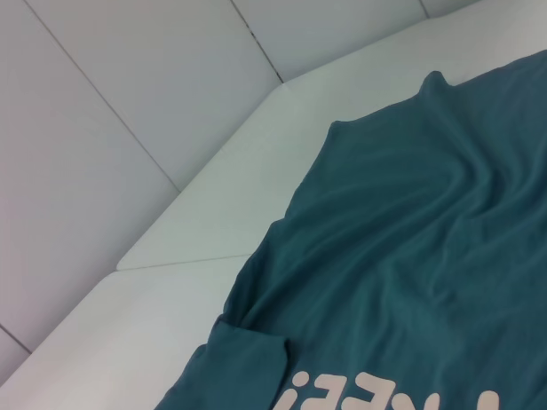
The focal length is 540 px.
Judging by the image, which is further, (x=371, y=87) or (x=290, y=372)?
(x=371, y=87)

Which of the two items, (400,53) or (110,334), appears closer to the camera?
(110,334)

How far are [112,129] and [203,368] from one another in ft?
2.01

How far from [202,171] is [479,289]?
2.453ft

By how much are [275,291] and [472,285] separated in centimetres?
19.7

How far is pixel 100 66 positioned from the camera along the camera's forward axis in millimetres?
968

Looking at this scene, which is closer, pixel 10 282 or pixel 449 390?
pixel 449 390

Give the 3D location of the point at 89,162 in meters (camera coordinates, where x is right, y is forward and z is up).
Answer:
(-0.320, 0.946, 0.073)

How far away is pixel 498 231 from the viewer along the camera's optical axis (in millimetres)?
424

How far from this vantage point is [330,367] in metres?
0.41

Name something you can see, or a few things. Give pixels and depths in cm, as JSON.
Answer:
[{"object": "shirt", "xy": [419, 240], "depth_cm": 47.3}]

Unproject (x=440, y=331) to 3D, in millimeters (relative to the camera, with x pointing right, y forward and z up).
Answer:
(117, 378, -89)

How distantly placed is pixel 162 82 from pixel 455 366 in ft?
2.79

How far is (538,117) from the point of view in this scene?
51.4 cm

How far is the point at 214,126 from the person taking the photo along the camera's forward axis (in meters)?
1.13

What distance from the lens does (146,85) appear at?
1027mm

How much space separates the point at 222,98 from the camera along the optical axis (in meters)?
1.15

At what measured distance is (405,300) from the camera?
0.42m
